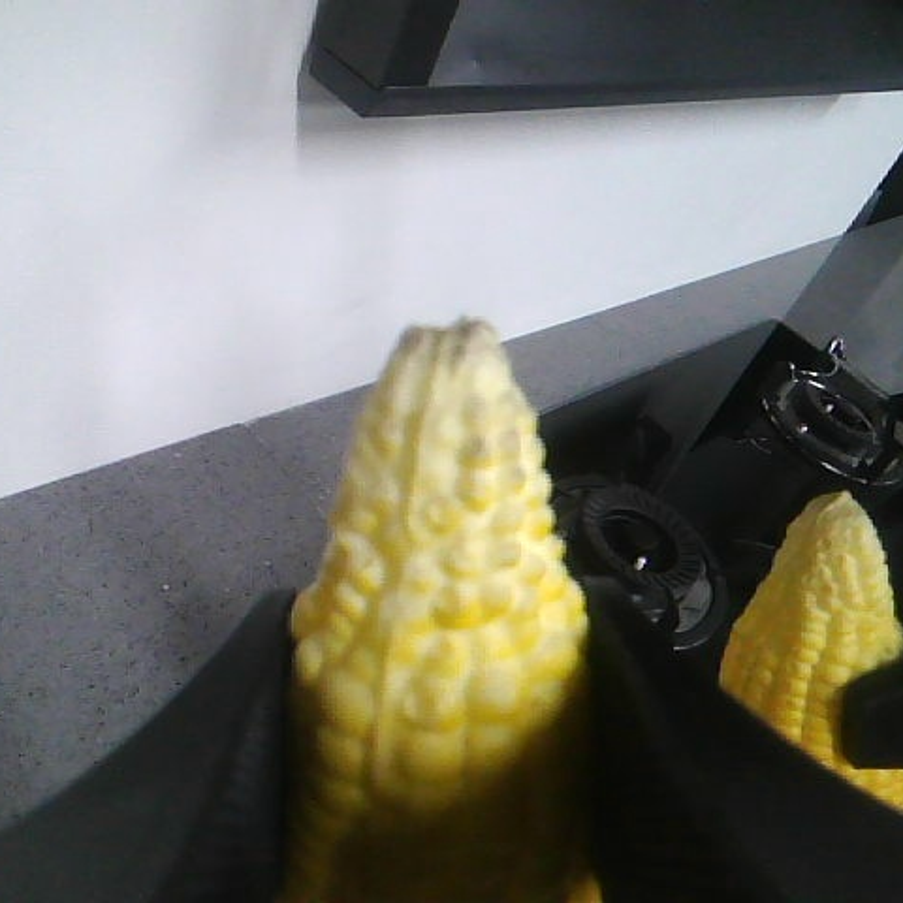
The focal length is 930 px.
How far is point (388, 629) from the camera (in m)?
0.098
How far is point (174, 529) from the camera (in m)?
0.617
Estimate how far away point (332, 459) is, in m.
0.716
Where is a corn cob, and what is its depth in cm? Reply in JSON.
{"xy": [441, 565], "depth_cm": 9.8}
